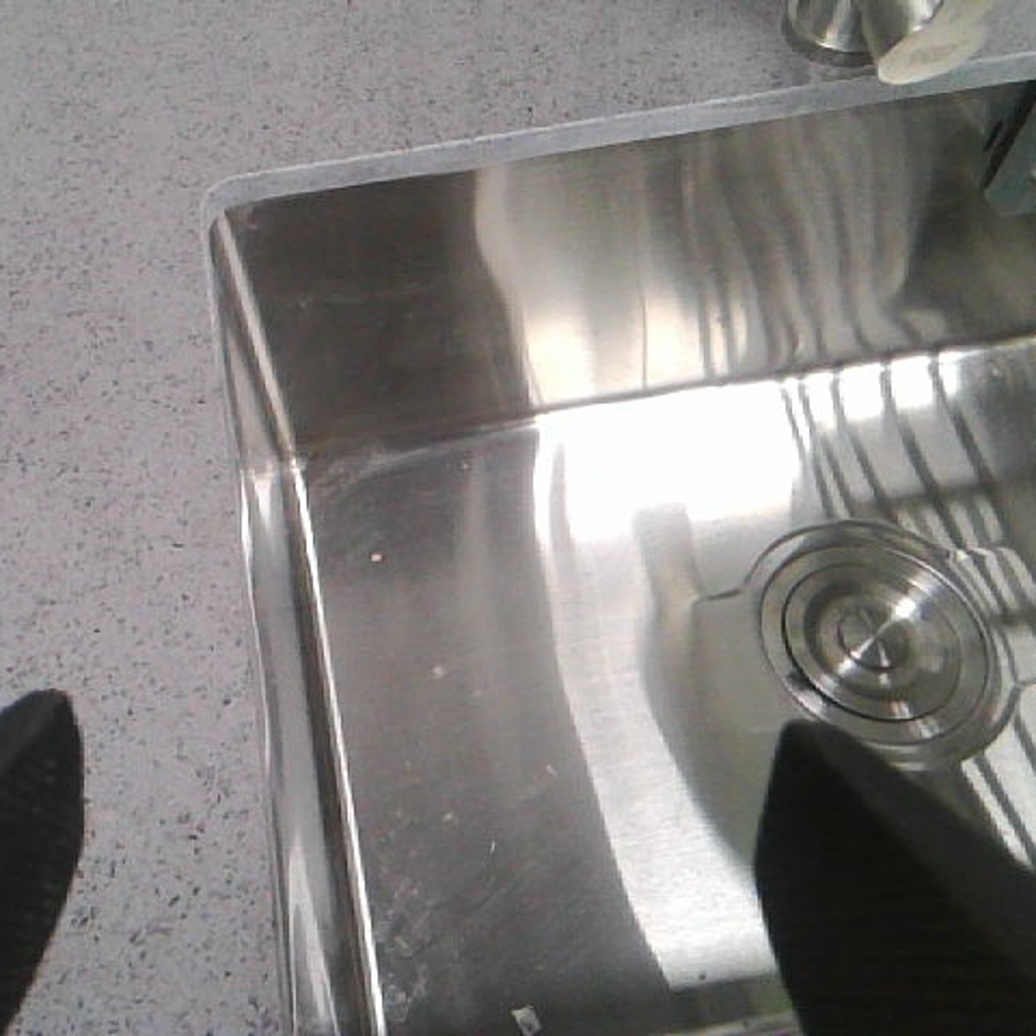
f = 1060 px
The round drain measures 10.7cm across.
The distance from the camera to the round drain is 52.4cm.
